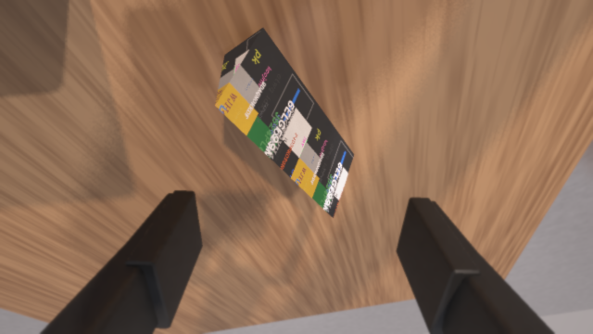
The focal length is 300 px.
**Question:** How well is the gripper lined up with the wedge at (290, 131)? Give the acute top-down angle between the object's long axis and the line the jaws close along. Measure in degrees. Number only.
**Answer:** 56

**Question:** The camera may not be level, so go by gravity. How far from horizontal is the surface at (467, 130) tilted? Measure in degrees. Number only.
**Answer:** 0

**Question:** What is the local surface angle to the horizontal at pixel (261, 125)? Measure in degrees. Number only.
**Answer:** 61

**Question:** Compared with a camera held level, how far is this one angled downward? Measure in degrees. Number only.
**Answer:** 43

